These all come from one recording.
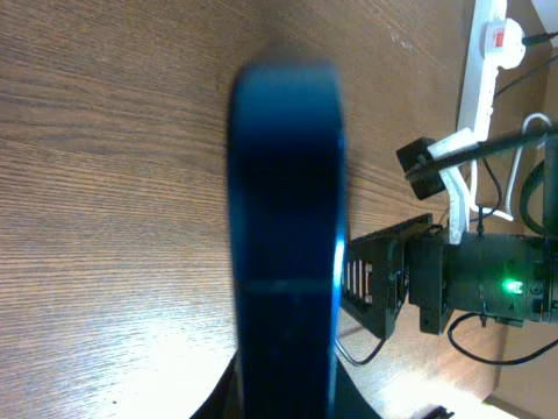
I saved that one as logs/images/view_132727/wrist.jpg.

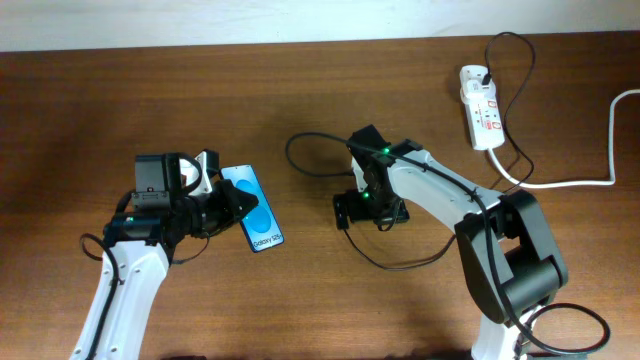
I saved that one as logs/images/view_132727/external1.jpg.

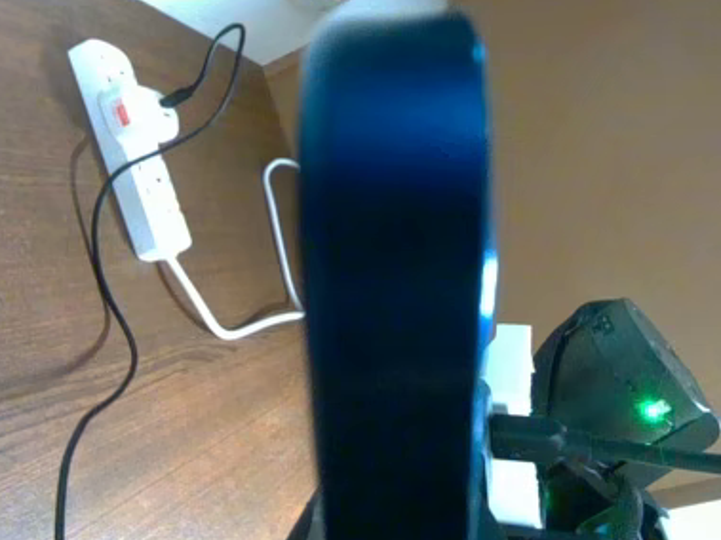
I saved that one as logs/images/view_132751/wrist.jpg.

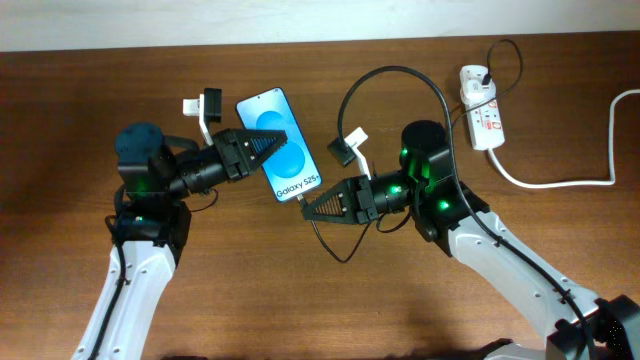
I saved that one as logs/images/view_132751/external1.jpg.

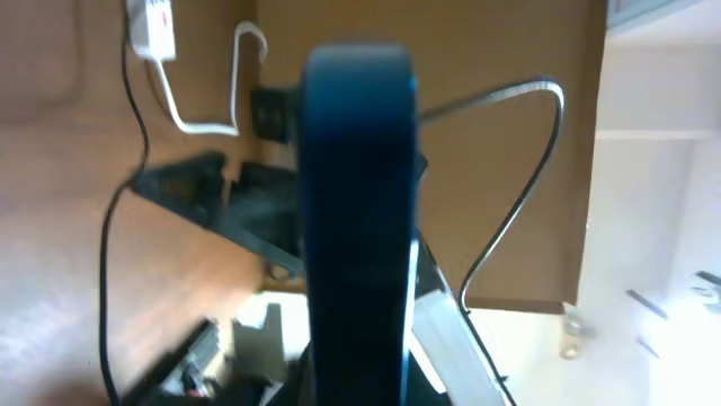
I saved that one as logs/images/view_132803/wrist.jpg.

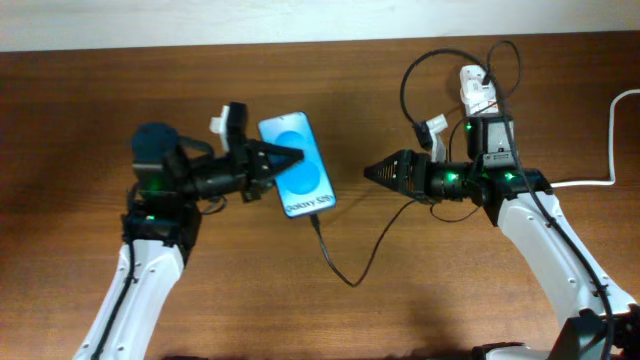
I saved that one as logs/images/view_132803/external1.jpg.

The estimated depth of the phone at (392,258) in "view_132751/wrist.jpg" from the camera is 5.4 centimeters.
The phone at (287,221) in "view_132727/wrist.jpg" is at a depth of 4.7 centimeters.
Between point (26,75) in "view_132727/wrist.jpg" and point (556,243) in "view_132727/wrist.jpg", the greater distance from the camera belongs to point (556,243) in "view_132727/wrist.jpg".
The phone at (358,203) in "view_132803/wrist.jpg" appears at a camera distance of 5.3 centimeters.
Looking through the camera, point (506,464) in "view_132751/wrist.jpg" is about 18.0 centimeters away.
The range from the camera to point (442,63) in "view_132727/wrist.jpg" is 46.4 centimeters.
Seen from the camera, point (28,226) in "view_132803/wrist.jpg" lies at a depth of 31.8 centimeters.
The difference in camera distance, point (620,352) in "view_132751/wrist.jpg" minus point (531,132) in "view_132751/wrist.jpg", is -63.6 centimeters.
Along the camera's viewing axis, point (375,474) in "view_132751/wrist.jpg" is 6.1 centimeters out.
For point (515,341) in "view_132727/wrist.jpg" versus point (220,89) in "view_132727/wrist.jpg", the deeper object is point (515,341) in "view_132727/wrist.jpg".
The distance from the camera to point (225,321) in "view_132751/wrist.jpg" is 66.0 centimeters.
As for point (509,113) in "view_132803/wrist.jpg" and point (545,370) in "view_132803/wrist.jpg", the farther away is point (545,370) in "view_132803/wrist.jpg".
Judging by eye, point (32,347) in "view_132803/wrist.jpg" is 32.5 centimeters from the camera.
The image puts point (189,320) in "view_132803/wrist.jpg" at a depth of 58.9 centimeters.
